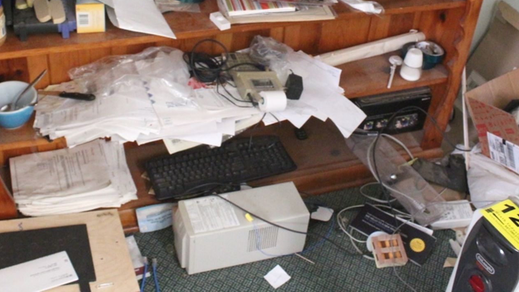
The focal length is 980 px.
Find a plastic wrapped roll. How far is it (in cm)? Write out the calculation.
Pixel: (370, 48)
Endpoints: (316, 57), (424, 34)
Size in pixels = √((424 − 316)² + (57 − 34)²) = 110 px
Physical size ≈ 30.2 cm
Distance from the camera = focal length × physical size / size in pixels = 980 × 30.2 / 110 = 269.1 cm
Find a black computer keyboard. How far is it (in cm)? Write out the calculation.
Pixel: (218, 166)
Endpoints: (151, 180), (287, 153)
Size in pixels = √((287 − 151)² + (180 − 153)²) = 139 px
Physical size ≈ 36.1 cm
Distance from the camera = focal length × physical size / size in pixels = 980 × 36.1 / 139 = 254.5 cm
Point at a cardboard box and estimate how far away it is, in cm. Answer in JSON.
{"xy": [516, 88], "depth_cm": 269.6}
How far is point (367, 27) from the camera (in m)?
2.69
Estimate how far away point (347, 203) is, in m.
2.63
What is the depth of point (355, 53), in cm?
265.2
